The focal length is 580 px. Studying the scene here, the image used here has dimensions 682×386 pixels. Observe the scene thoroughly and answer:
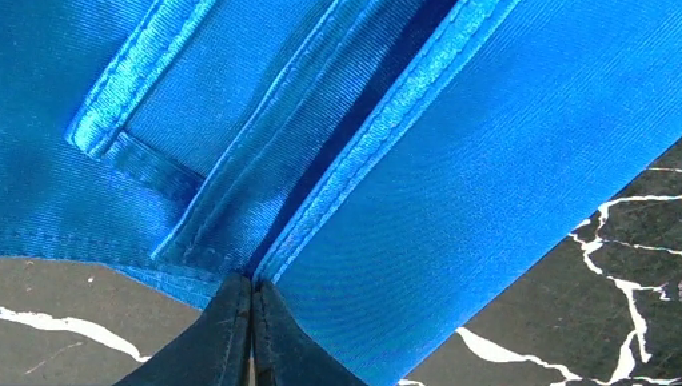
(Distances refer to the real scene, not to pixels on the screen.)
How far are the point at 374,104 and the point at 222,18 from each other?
0.035 meters

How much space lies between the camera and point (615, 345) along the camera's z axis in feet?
0.582

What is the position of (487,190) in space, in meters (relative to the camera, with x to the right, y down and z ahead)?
(0.031, 0.000, 0.130)

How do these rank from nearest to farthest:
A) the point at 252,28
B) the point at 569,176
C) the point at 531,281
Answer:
1. the point at 252,28
2. the point at 569,176
3. the point at 531,281

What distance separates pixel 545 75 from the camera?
4.74 inches

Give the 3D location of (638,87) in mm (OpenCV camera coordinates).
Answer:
(59, -21, 125)

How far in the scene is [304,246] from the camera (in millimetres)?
131

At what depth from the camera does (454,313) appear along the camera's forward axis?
0.478 feet

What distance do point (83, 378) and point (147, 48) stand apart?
10.8cm

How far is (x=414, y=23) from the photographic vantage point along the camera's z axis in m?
0.114

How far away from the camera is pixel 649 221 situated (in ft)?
0.506

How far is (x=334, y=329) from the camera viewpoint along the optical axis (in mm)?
142

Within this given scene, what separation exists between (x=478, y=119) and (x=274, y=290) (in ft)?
0.187

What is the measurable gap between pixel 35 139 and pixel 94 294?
5.4 cm

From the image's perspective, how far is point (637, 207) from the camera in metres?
0.152

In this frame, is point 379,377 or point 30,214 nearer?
point 30,214

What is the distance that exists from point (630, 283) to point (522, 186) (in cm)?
5.7

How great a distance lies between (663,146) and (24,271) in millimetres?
154

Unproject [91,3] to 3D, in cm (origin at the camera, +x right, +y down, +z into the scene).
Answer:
(-4.6, -3.5, 10.3)

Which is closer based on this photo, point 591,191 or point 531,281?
point 591,191

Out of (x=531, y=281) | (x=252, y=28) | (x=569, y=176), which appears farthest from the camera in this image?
(x=531, y=281)

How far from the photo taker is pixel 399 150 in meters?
0.123

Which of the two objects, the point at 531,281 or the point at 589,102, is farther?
the point at 531,281
